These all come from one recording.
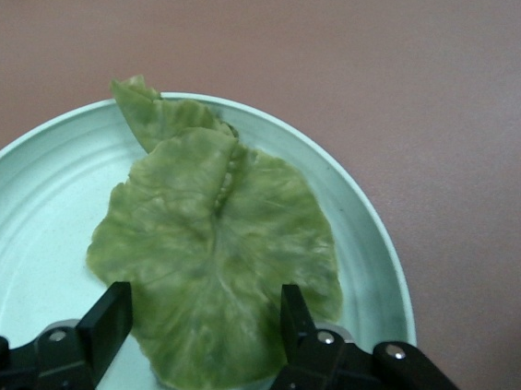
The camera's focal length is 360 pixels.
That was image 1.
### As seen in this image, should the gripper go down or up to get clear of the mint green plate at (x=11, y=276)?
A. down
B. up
A.

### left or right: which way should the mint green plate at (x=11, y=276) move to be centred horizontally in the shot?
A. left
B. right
B.

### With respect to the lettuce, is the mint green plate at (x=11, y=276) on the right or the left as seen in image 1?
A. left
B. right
A.

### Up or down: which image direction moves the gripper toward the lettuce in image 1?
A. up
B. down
A.

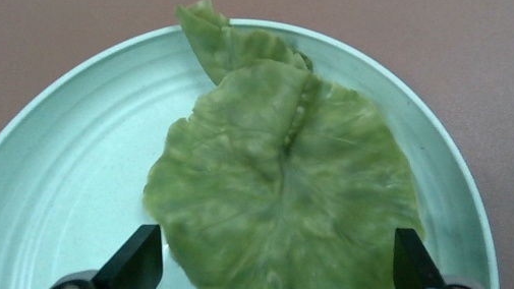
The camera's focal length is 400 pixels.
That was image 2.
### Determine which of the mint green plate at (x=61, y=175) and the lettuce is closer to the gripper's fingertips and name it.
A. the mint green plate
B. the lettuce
B.

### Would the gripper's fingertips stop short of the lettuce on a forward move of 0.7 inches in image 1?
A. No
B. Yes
A.

